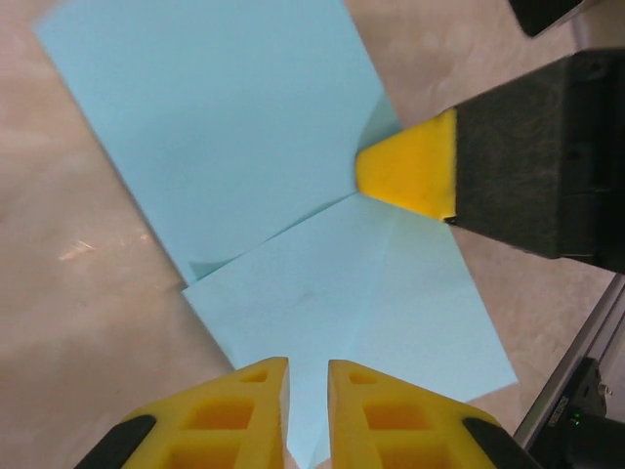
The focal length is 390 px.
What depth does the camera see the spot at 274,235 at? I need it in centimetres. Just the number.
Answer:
14.8
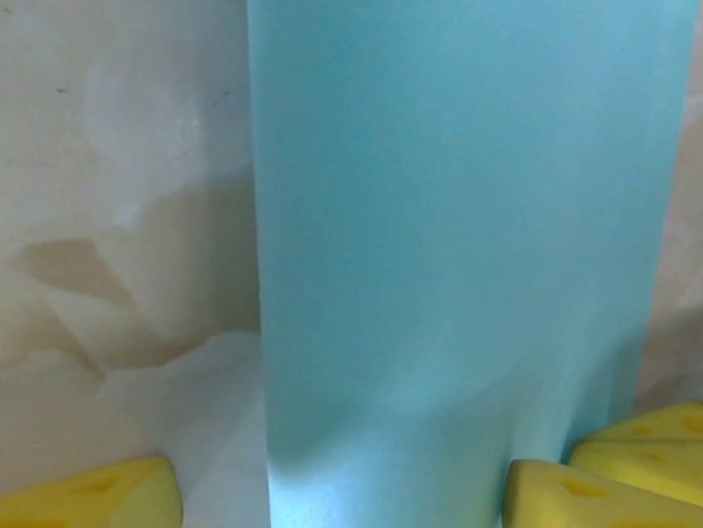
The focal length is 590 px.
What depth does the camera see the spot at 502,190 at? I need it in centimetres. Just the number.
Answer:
8.8
